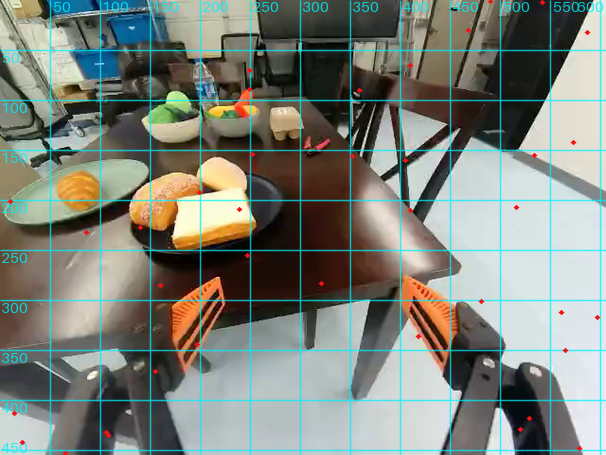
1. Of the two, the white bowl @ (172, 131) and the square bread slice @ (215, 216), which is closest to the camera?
square bread slice
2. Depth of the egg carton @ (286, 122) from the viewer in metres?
0.68
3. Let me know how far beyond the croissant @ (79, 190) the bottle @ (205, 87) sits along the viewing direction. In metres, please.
0.33
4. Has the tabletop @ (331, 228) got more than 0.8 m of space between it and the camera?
No
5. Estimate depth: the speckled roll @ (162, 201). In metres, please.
0.36
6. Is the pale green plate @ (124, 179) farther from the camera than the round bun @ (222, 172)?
Yes
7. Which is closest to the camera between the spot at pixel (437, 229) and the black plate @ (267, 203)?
black plate @ (267, 203)
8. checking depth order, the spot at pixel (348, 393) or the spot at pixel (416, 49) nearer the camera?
spot at pixel (348, 393)
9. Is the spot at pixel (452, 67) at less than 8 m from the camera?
Yes
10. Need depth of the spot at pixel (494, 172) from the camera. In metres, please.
2.16
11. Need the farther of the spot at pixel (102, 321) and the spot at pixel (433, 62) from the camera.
spot at pixel (433, 62)
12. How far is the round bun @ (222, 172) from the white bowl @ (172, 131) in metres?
0.38
